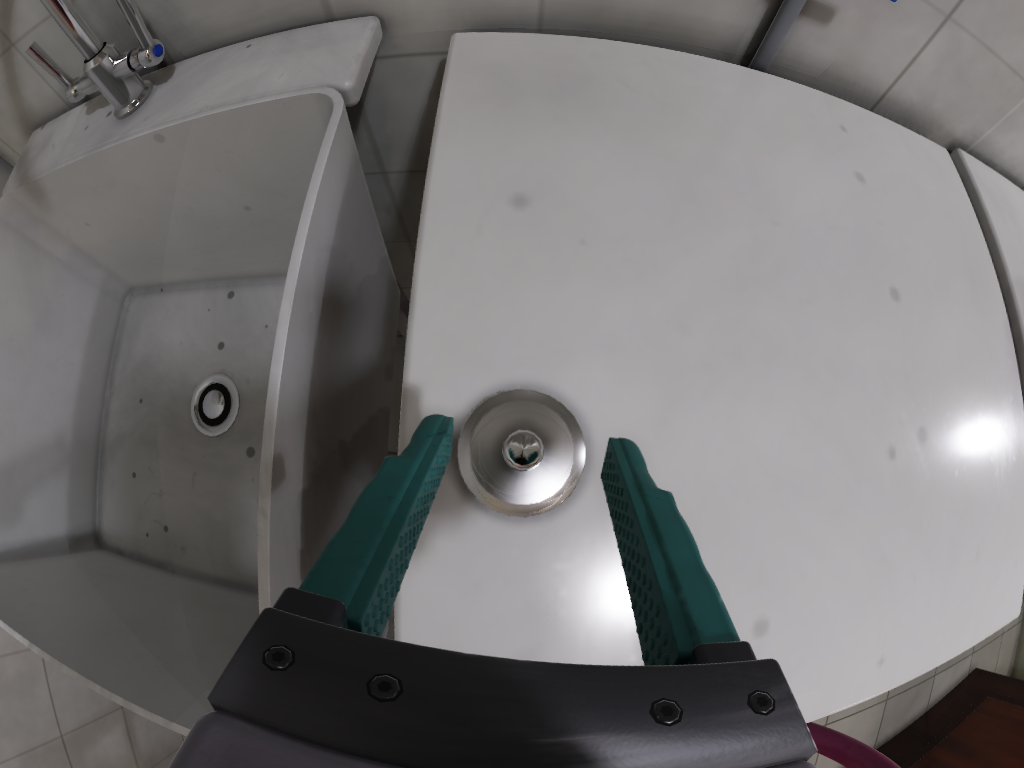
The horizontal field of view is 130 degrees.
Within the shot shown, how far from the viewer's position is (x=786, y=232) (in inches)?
10.78

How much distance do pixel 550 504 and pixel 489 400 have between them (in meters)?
0.06

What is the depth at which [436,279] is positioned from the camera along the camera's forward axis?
0.26m

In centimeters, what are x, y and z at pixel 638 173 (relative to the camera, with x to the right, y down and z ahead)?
(8.7, -14.4, 27.9)

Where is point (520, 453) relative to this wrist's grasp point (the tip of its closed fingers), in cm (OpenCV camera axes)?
(-0.2, 0.9, 4.5)

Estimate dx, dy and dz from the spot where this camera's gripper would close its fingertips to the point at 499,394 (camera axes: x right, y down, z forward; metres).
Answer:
(-0.013, -0.018, 0.073)

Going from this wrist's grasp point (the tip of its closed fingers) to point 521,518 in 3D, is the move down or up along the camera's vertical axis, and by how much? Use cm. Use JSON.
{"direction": "down", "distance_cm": 4.7}

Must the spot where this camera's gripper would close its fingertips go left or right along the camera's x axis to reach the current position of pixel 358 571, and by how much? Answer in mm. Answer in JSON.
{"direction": "left", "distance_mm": 36}

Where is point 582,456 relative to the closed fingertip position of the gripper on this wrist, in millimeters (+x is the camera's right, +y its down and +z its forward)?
(31, 14, 67)

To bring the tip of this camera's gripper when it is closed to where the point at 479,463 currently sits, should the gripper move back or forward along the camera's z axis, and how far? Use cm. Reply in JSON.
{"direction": "forward", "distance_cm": 6.3}

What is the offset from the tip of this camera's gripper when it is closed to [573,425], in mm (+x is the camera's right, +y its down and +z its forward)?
(26, -2, 70)

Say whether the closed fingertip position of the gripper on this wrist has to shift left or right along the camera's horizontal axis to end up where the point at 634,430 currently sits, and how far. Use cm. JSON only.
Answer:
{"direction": "right", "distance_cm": 6.1}

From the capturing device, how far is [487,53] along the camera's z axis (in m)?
0.30

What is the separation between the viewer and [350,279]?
36.1 cm

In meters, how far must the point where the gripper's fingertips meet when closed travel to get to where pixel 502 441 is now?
0.07

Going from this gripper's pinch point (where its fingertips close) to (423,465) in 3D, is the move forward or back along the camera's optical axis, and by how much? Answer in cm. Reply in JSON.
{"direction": "back", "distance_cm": 4.0}

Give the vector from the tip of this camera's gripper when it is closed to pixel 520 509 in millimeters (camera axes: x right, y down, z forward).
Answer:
(-2, 41, 60)

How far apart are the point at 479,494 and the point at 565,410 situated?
0.207ft

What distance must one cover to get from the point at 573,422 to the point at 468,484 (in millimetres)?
64

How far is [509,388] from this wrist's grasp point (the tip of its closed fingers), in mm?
82
